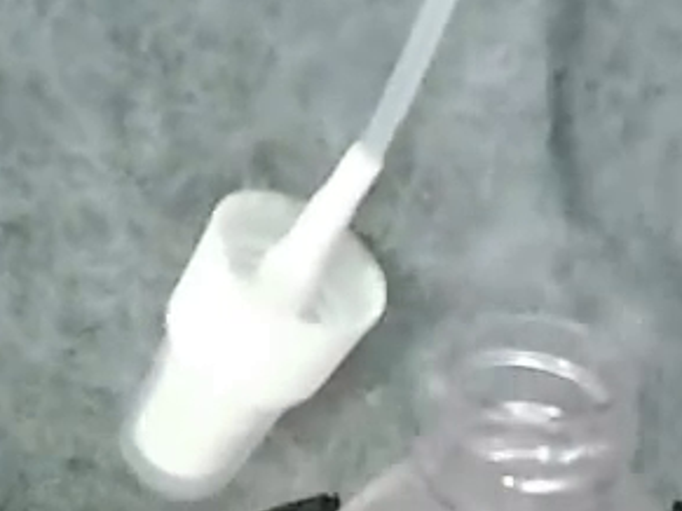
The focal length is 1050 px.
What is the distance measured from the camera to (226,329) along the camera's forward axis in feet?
0.431

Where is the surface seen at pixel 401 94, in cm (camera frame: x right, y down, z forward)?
(0.7, -1.9, 13.1)

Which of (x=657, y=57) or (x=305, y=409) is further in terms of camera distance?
(x=305, y=409)

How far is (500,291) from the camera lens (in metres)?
0.138

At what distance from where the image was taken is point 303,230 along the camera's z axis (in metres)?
0.133

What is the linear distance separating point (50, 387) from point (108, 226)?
1.24 inches

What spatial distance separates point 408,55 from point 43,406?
8.3 centimetres

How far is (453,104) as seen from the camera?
129 mm

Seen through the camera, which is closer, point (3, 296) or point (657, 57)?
point (657, 57)

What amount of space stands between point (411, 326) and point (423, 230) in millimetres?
15

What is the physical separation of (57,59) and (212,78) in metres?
0.021

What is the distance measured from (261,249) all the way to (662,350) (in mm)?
53

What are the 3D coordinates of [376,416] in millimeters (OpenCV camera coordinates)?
(5, 23, 154)

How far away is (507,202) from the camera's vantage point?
0.133 meters

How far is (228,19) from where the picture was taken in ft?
0.440

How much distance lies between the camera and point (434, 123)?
0.131 m

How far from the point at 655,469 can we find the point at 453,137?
0.055m

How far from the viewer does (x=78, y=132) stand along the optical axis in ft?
0.486

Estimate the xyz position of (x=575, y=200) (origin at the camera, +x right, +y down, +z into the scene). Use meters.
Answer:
(0.029, -0.007, 0.129)

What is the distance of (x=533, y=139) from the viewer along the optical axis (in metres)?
0.128
